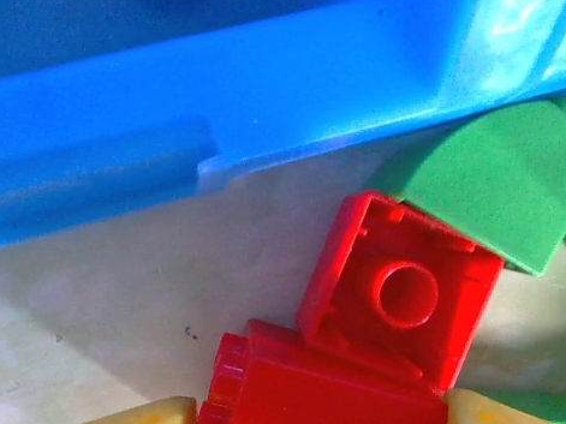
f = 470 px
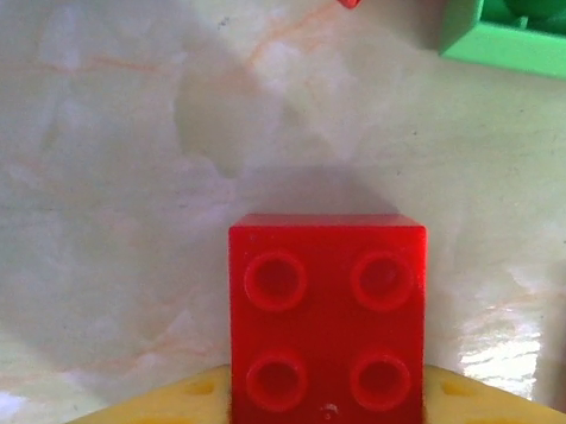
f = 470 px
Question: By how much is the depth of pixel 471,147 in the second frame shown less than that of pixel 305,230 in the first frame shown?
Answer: 22 millimetres

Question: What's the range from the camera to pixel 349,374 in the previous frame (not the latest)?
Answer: about 82 millimetres

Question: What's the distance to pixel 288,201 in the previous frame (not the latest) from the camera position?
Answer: about 111 millimetres

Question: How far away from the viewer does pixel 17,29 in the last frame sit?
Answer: about 91 millimetres

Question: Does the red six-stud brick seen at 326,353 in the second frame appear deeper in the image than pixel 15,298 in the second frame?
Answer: nope

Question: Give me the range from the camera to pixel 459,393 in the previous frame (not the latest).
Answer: about 84 millimetres

